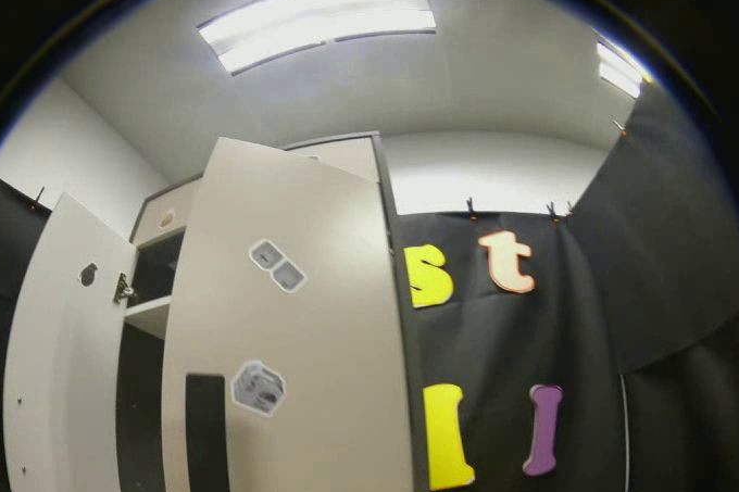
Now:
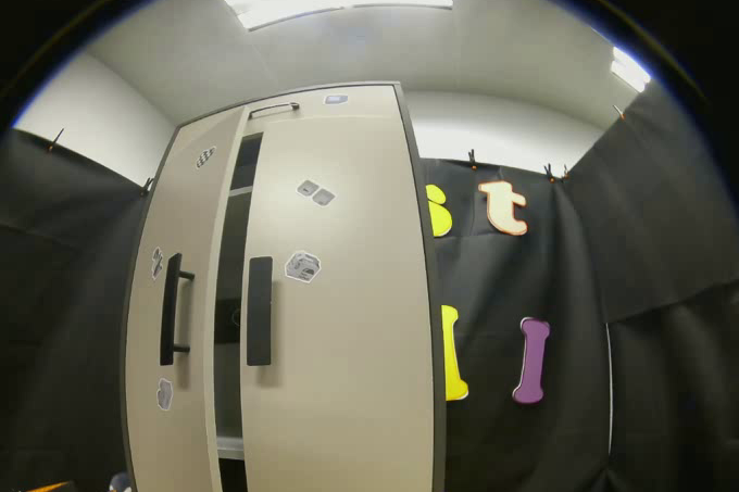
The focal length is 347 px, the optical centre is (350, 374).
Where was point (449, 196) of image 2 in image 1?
[448, 255]
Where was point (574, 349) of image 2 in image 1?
[587, 409]
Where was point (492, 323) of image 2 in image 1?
[500, 397]
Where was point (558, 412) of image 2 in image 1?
[570, 476]
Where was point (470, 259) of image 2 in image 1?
[473, 326]
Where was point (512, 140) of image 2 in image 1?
[512, 180]
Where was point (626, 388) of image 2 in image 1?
[643, 444]
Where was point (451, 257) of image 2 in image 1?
[453, 327]
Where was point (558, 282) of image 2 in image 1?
[568, 338]
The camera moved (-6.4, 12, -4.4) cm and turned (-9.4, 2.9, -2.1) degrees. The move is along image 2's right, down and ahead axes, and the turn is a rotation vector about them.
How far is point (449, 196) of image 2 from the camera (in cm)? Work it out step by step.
Same point in image 1: (448, 255)
Lens distortion: too large to triangulate
Depth ~ 144.0 cm
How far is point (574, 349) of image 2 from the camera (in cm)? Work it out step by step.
Same point in image 1: (587, 409)
Lens distortion: too large to triangulate
Depth ~ 126.6 cm
